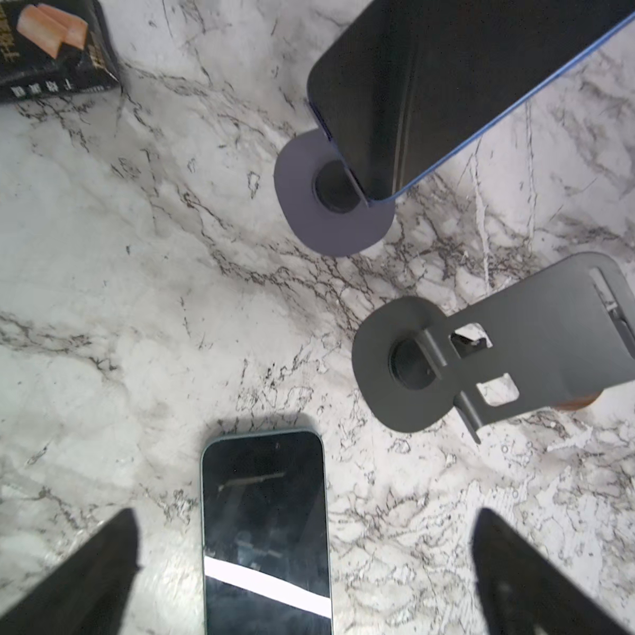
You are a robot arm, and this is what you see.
Looking at this frame, how far are the fingertips from the dark grey stand at x=338, y=226? Answer in m. Just the number.
0.178
Looking at this frame, how far are the fingertips from the snack packet? Answer in m. Just the number.
0.238
Looking at this frame, how far are the fingertips from the grey phone stand at x=568, y=340? Answer in m. Just the number.
0.136
Looking at this frame, how far are the fingertips from the black phone at x=261, y=472? Answer in m. Just the number.
0.110
